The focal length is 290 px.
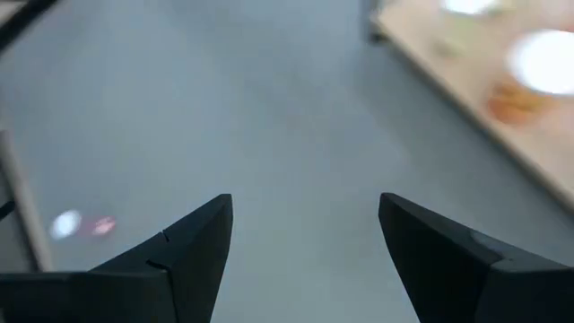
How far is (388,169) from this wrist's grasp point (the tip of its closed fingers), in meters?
0.214

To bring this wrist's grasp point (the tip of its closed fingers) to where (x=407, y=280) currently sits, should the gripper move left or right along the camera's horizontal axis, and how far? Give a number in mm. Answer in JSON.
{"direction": "right", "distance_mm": 27}

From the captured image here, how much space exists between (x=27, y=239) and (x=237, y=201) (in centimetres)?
32.8

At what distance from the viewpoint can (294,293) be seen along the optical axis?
0.298 m

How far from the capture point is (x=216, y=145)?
1.188ft

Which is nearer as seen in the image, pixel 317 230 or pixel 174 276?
pixel 174 276

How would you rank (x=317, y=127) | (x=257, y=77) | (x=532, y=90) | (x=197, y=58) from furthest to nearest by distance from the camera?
(x=197, y=58)
(x=257, y=77)
(x=317, y=127)
(x=532, y=90)

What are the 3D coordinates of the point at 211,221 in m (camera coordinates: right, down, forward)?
(-0.021, 0.017, 0.083)

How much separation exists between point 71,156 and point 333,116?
0.383 meters

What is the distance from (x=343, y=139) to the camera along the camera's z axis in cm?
32.1

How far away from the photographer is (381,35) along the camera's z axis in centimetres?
33.2

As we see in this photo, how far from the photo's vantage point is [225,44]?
39.4 centimetres

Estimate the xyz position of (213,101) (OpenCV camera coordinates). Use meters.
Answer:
(-0.093, -0.076, 0.378)

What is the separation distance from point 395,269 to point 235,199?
0.184 m

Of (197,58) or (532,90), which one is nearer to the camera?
(532,90)

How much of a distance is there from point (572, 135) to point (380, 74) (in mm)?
172

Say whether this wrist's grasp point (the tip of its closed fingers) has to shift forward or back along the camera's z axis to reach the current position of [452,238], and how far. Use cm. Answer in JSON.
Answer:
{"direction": "back", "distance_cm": 4.0}

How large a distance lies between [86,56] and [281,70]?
33.5 cm

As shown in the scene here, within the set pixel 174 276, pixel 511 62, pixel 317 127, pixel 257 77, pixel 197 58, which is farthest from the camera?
pixel 197 58

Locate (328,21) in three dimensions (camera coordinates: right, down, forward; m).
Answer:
(0.053, -0.172, 0.358)

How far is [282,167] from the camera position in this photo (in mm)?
333

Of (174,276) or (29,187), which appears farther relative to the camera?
(29,187)

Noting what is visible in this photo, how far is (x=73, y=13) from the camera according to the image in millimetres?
497

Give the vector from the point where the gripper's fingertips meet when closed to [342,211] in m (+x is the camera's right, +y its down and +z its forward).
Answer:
(0.048, 0.034, 0.195)

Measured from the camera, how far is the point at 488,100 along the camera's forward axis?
249 millimetres

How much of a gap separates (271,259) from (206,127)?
18.1 centimetres

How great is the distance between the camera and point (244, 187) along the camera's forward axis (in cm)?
34.0
